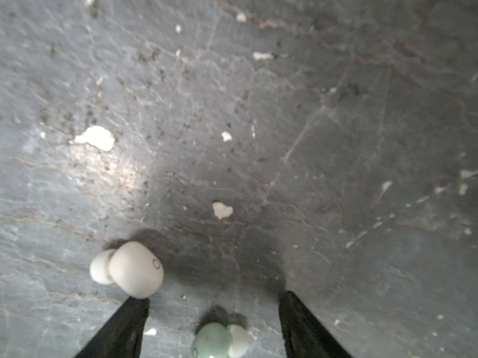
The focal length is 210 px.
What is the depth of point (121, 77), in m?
0.066
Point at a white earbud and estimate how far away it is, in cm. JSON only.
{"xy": [130, 266], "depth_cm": 7.5}
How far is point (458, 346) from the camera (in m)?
0.113
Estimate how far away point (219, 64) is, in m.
0.066
